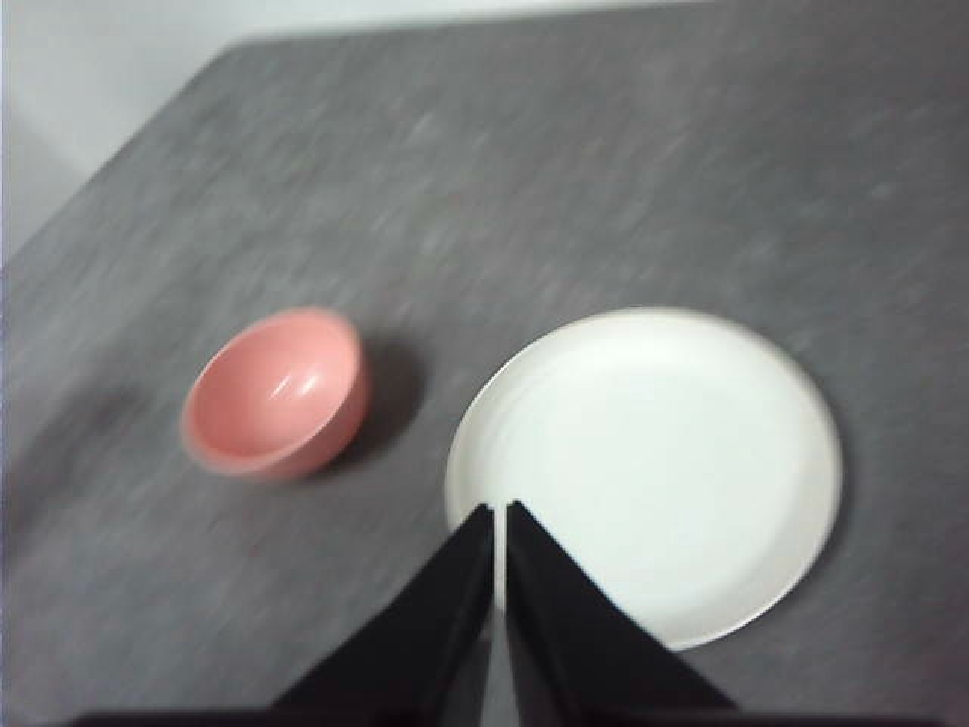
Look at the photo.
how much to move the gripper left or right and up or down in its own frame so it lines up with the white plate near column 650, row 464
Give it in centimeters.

8.5 centimeters right and 11.8 centimeters down

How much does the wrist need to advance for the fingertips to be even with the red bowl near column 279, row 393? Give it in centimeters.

34.0 centimeters

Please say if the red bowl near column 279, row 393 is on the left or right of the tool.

Left

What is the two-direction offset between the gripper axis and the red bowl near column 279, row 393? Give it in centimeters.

15.4 centimeters left and 12.4 centimeters down

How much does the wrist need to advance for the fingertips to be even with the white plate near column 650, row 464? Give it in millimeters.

227 millimeters

